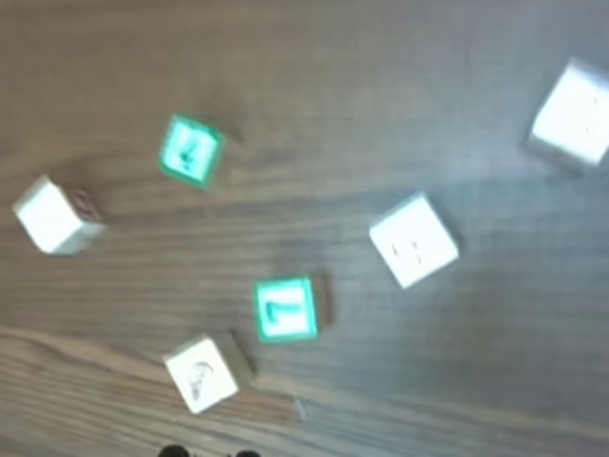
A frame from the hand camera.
Operator: Planning a pinch grasp: is the white cube near (412, 238) narrower than the 1.2 cm finger gap? Return a boolean.
Robot: False
Operator: For this image, determine the depth of the white cube near (412, 238).
Robot: About 27.8 cm.
